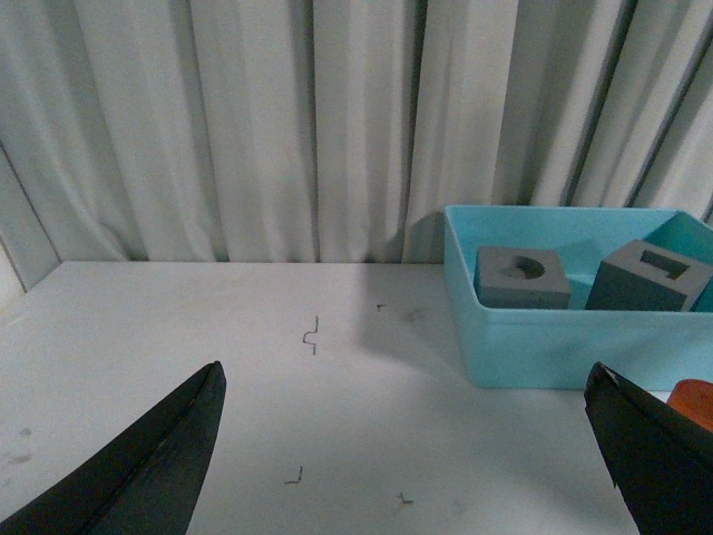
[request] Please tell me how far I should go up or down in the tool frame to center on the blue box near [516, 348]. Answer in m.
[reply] Down 0.196 m.
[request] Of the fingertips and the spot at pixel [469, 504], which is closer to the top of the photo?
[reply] The fingertips.
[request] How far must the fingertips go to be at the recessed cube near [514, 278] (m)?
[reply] 0.400 m.
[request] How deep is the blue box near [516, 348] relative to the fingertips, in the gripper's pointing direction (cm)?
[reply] 24.4 cm.
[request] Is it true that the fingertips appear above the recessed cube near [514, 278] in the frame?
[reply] No.
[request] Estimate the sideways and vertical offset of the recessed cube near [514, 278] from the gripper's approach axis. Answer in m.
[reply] Right 0.158 m and down 0.169 m.
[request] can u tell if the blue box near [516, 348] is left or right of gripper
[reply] Right.
